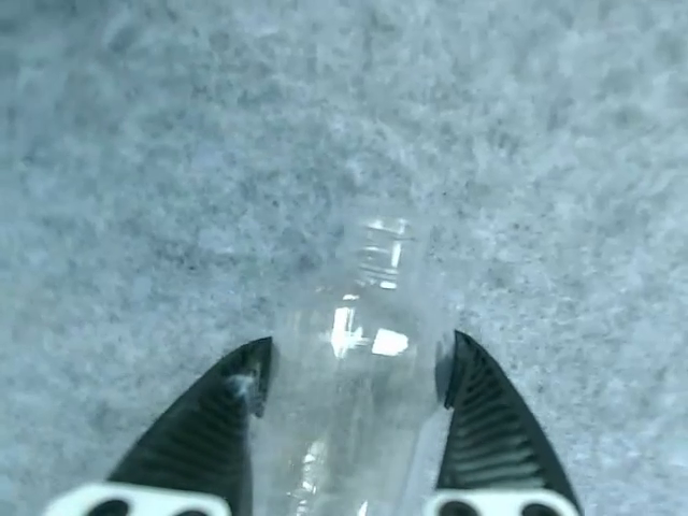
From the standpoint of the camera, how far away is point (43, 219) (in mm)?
119

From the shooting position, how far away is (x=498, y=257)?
124 mm

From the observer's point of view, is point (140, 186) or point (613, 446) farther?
point (613, 446)

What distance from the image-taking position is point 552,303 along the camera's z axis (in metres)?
0.13

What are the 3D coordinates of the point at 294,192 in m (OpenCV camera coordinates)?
(-0.015, -0.016, 0.118)

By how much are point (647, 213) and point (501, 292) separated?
4.0cm

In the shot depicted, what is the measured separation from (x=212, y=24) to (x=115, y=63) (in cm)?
2.4

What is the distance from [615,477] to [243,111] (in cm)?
15.1

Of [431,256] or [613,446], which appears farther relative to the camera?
[613,446]

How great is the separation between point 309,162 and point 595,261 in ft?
0.25

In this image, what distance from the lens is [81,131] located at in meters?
0.11

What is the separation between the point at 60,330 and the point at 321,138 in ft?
0.28

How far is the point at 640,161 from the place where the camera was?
0.12 m

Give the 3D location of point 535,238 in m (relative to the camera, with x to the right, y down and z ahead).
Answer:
(0.045, -0.005, 0.122)

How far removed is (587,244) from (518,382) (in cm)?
4.3

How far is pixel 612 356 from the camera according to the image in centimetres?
13.4

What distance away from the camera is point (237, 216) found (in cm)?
12.0

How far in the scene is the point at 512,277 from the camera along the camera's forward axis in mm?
126

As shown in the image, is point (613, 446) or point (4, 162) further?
point (613, 446)

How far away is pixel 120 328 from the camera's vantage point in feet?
0.43

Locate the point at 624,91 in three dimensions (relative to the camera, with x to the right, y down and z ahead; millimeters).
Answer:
(61, -38, 111)
